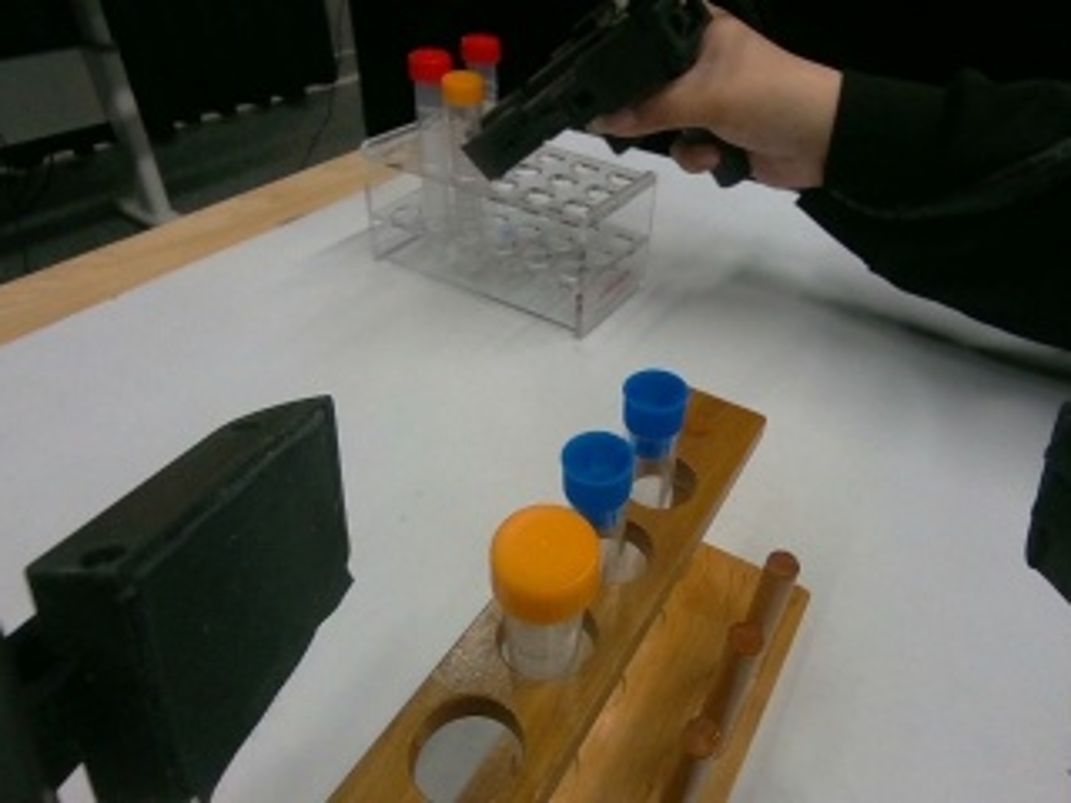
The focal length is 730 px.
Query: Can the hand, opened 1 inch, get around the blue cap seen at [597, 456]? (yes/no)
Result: Yes.
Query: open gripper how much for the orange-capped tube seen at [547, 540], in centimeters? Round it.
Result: Approximately 2 centimeters.
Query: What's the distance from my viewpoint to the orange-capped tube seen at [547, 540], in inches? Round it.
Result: Approximately 5 inches.
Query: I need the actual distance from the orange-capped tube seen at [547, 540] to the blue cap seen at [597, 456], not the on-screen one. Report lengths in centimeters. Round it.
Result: Approximately 3 centimeters.
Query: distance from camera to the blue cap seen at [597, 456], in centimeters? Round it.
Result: Approximately 16 centimeters.
